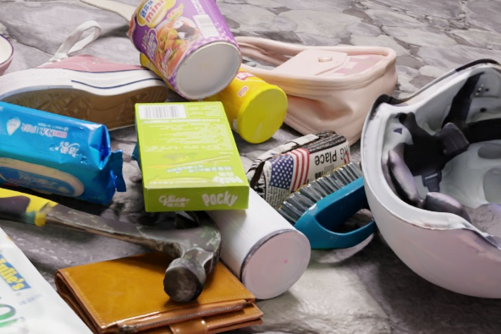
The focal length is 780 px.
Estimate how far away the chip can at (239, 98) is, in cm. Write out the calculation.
Opposite edges: (142, 54), (263, 142)
Real size across the view ≈ 18.4 cm
Size in pixels = √((263 - 142)² + (142 - 54)²) = 150 px
Depth = focal length × real size / size in pixels = 780 × 18.4 / 150 = 95.7 cm
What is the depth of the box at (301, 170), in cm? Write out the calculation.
Opposite edges: (259, 194), (344, 136)
Real size across the view ≈ 10.5 cm
Size in pixels = √((344 - 259)² + (194 - 136)²) = 103 px
Depth = focal length × real size / size in pixels = 780 × 10.5 / 103 = 79.5 cm
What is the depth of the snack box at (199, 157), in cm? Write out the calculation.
Opposite edges: (138, 160), (241, 160)
Real size across the view ≈ 9.0 cm
Size in pixels = 241 - 138 = 103 px
Depth = focal length × real size / size in pixels = 780 × 9.0 / 103 = 68.2 cm
